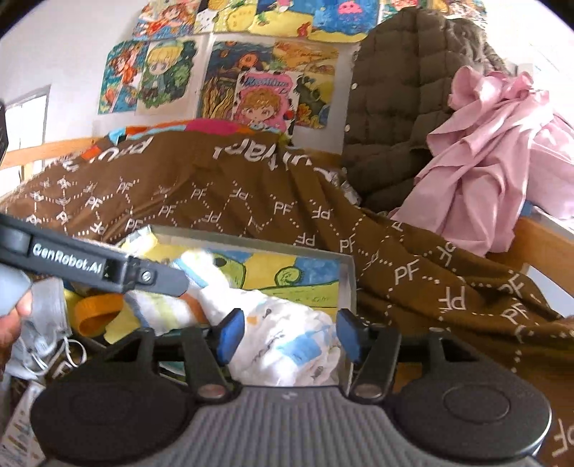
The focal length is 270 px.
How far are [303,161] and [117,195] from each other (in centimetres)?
39.7

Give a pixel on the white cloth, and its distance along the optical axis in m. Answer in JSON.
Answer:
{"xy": [287, 345], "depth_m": 0.183}

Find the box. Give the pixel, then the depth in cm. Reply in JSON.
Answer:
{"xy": [346, 287], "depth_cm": 32.4}

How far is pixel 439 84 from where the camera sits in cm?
42.1

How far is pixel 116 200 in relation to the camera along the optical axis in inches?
17.54

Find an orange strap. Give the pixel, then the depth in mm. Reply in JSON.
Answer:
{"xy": [97, 313], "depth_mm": 197}

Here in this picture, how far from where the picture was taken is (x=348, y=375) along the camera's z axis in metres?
0.186

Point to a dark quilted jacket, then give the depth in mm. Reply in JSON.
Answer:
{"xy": [394, 108], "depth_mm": 556}

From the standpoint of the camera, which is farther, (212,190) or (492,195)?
(212,190)

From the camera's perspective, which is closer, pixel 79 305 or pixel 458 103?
pixel 79 305

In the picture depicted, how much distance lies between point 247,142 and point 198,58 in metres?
0.666

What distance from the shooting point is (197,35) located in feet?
2.585

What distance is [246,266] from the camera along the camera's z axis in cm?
37.6

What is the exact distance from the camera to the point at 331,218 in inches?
17.18

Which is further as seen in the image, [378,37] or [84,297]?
[378,37]

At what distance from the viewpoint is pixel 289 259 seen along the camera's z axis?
0.387m

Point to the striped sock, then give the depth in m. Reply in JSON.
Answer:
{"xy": [169, 313], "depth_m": 0.196}

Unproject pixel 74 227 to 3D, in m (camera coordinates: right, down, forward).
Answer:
(-0.402, -0.040, 0.372)

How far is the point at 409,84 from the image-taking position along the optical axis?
50.7 centimetres

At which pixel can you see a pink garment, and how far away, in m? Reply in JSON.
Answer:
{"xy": [494, 162], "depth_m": 0.269}

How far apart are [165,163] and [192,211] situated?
0.539ft

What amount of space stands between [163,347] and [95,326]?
19.3 cm

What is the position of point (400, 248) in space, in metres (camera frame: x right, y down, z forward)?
(0.138, -0.001, 0.315)
